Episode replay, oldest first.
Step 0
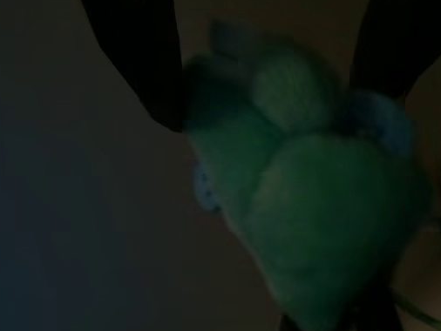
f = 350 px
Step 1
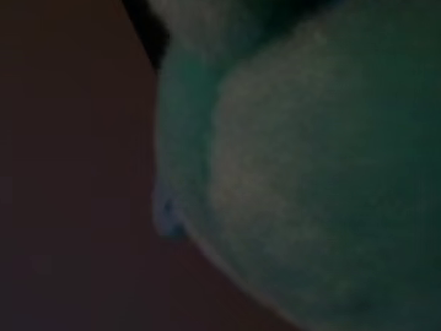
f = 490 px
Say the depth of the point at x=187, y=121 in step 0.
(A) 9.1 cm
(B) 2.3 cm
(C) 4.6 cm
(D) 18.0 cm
A
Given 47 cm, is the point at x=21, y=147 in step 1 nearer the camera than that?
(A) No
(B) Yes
B
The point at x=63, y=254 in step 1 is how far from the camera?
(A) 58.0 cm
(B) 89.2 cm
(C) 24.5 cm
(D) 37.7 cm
D
